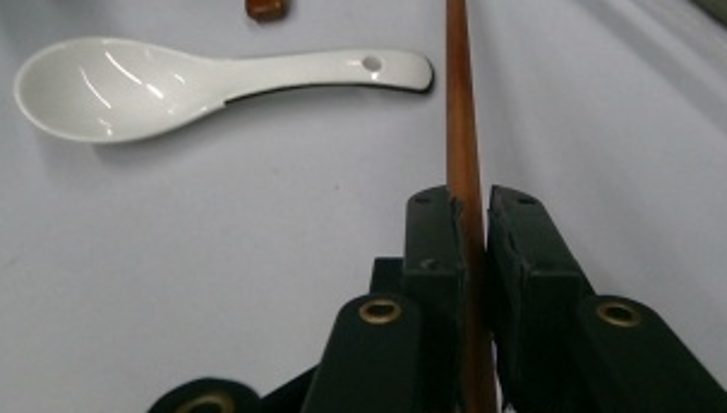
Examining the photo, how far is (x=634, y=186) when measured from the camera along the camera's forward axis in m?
0.146

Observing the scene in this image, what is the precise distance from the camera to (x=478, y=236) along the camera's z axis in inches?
3.70

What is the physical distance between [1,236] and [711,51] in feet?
0.798

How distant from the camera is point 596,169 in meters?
0.151

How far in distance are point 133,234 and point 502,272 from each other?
13.4 centimetres

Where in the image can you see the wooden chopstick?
(461, 82)

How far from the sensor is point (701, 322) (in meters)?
0.128

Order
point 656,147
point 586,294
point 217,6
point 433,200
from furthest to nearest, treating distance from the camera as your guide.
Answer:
point 217,6 → point 656,147 → point 433,200 → point 586,294

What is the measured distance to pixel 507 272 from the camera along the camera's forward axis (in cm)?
7.7

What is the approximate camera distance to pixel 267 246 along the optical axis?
0.163 m

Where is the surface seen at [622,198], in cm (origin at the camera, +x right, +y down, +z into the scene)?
(7.6, -0.2, 14.6)

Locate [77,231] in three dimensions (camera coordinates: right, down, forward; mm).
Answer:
(-92, 8, 179)

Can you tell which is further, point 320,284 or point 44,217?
point 44,217

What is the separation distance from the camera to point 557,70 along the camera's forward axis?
16.8 centimetres

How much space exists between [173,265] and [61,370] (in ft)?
0.137

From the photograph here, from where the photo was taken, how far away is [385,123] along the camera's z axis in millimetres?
173

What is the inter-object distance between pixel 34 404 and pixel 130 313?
0.111 ft

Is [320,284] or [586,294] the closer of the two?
[586,294]
